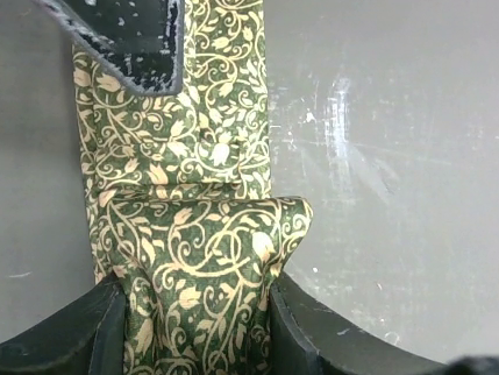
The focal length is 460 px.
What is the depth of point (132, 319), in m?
0.109
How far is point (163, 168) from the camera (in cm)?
14.9
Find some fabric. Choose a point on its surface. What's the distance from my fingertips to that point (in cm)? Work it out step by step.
Where the fingertips would meet: pixel (199, 266), depth ≈ 14.9 cm
Fabric: pixel (186, 225), depth ≈ 11.9 cm
Ahead = object depth - fingertip depth = 11.9 - 14.9 = -3.0 cm
Right of the fingertips ≈ -0.4 cm
Down from the fingertips ≈ -1.5 cm
Straight-line distance = √(ahead² + right² + down²) = √((-3.0)² + (-0.4)² + (-1.5)²) = 3.4 cm
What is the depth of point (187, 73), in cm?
15.4
